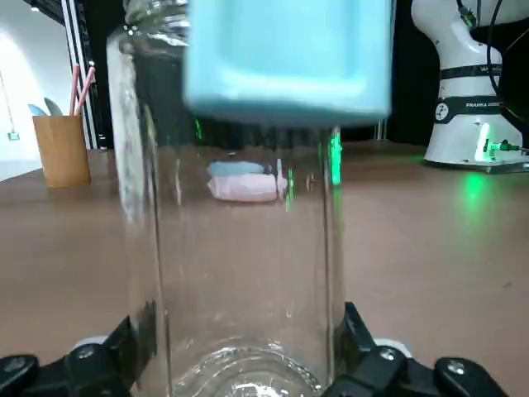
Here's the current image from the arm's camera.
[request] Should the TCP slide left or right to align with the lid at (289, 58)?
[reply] Right.
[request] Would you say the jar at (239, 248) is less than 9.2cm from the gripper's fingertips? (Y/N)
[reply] Y.
